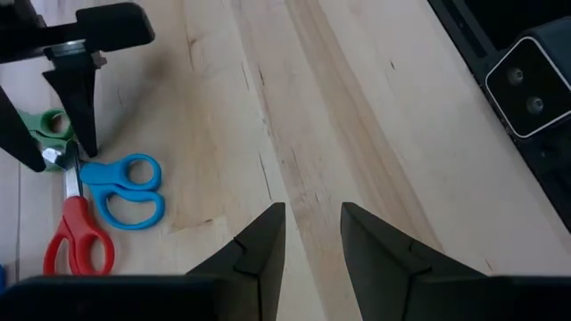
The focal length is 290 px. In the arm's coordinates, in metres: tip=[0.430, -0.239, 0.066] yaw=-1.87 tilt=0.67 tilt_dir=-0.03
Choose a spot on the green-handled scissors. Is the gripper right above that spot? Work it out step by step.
Green-handled scissors: at (54, 139)
Going straight down, the gripper lands at: (329, 228)
Gap right in the image ≈ -0.230 m
Gap up in the image ≈ 0.077 m
Image right, in the arm's axes = (cos(yaw), sin(yaw)) = (cos(-1.87), sin(-1.87)) = (-0.295, -0.956)
Image up, in the arm's axes = (-sin(yaw), cos(yaw)) = (0.956, -0.295)
Move = gap right × image right + gap up × image up = -0.230 × (-0.295, -0.956) + 0.077 × (0.956, -0.295) = (0.141, 0.197) m
Goal = tip + move = (0.430, -0.239) + (0.141, 0.197) = (0.571, -0.042) m
Length of the move = √(0.141² + 0.197²) = 0.242 m
Lined up (within 0.02 m)? 0.242 ≥ 0.02, so no
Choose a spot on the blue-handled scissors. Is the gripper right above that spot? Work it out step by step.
Blue-handled scissors: at (103, 176)
Going straight down, the gripper lands at: (329, 228)
Gap right in the image ≈ -0.169 m
Gap up in the image ≈ 0.040 m
Image right, in the arm's axes = (cos(yaw), sin(yaw)) = (cos(-1.87), sin(-1.87)) = (-0.295, -0.956)
Image up, in the arm's axes = (-sin(yaw), cos(yaw)) = (0.956, -0.295)
Move = gap right × image right + gap up × image up = -0.169 × (-0.295, -0.956) + 0.040 × (0.956, -0.295) = (0.088, 0.150) m
Goal = tip + move = (0.430, -0.239) + (0.088, 0.150) = (0.518, -0.089) m
Length of the move = √(0.088² + 0.150²) = 0.174 m
Lined up (within 0.02 m)? 0.174 ≥ 0.02, so no
